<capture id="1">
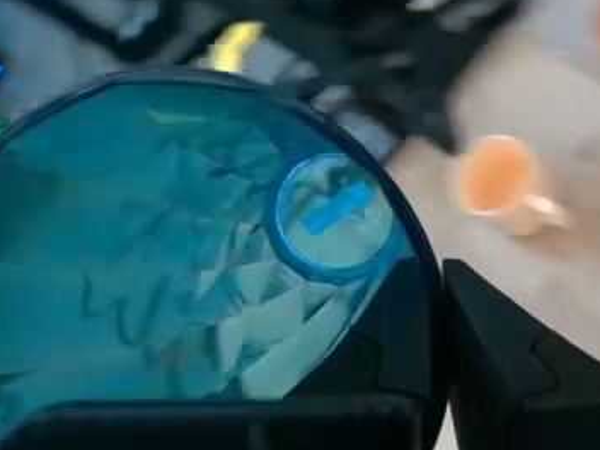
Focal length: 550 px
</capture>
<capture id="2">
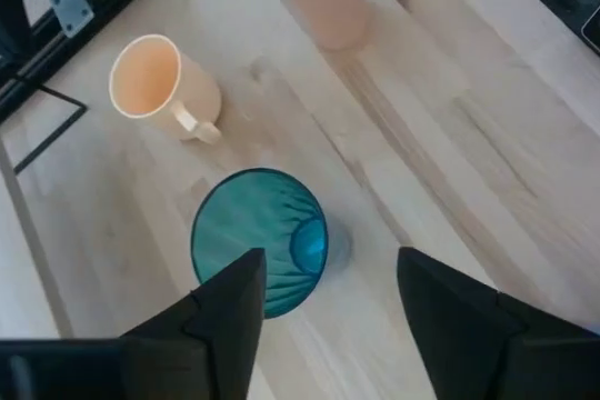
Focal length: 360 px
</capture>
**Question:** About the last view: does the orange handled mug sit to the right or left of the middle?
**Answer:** Left

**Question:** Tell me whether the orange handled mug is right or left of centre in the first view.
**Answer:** Right

